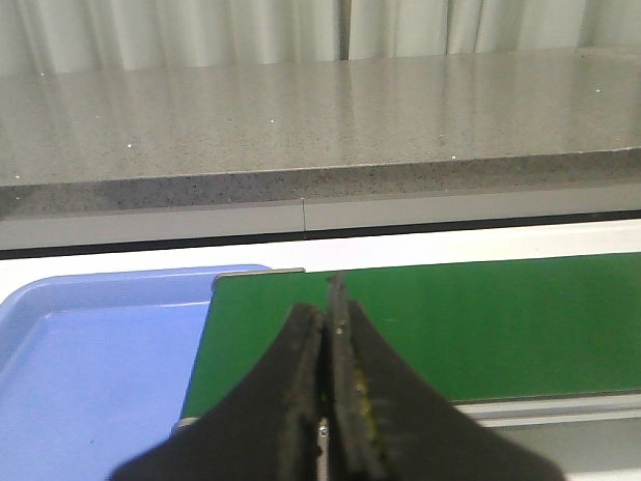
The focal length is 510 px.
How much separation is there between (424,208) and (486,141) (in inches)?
4.59

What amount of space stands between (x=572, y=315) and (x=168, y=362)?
323 mm

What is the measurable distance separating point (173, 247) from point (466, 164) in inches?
14.03

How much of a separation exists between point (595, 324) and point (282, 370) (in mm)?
348

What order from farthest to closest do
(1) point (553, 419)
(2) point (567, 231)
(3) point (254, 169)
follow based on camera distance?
(2) point (567, 231)
(3) point (254, 169)
(1) point (553, 419)

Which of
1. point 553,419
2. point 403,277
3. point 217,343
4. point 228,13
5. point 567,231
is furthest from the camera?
point 228,13

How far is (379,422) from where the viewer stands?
0.07 meters

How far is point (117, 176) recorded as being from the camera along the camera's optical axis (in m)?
0.57

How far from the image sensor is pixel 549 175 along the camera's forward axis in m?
0.60

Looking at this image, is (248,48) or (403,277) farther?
(248,48)

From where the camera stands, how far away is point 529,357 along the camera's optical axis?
1.121 feet

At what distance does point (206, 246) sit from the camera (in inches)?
24.35

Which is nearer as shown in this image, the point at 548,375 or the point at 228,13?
the point at 548,375

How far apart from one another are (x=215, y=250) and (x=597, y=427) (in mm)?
420

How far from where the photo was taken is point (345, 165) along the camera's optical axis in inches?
22.69

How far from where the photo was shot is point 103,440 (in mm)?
379

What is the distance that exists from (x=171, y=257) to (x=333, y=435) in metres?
0.53

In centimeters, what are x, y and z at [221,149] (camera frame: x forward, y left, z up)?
(63.2, 12.3, 11.3)

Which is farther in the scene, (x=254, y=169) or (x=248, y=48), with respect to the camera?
(x=248, y=48)

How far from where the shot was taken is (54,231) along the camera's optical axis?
0.59 meters

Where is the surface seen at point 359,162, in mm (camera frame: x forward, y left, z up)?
(584, -45, 90)

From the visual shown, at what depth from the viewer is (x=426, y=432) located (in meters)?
0.06

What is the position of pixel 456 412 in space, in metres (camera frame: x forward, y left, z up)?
(0.070, -0.018, -0.023)
